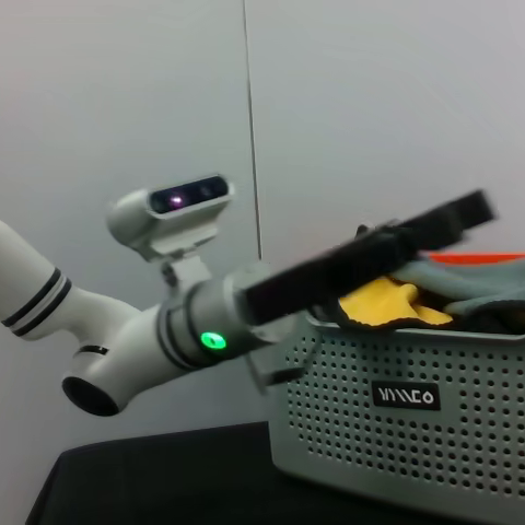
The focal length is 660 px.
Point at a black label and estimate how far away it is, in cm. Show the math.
Pixel: (419, 396)
Opposite edges: (371, 394), (439, 397)
Apparent span = sqrt((439 - 371)^2 + (397 - 394)^2) = 68 px
Actual span ≈ 5.6 cm
Depth = focal length * actual span / apparent span = 660 * 5.6 / 68 = 54.4 cm
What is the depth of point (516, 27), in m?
0.794
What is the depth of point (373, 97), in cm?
76.6
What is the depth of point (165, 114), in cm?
72.7
